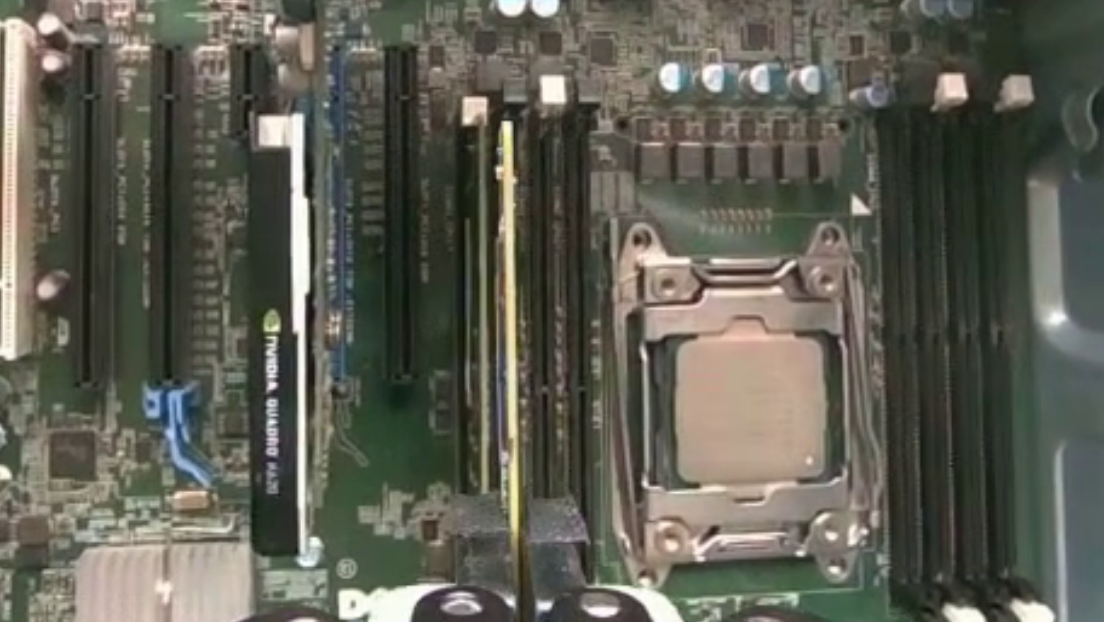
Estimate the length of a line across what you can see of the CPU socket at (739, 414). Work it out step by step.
Actual span ≈ 8.3 cm
Edge pixels: (739, 260), (739, 560)
Apparent span = 560 - 260 = 300 px
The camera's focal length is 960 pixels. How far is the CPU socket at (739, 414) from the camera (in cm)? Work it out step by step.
Distance = focal length × actual span / apparent span = 960 × 8.3 / 300 = 26.6 cm
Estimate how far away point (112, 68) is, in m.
0.254
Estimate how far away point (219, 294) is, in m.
0.257
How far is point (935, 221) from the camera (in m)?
0.281
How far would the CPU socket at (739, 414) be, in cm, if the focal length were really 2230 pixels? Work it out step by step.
Distance = focal length × actual span / apparent span = 2230 × 8.3 / 300 = 61.7 cm
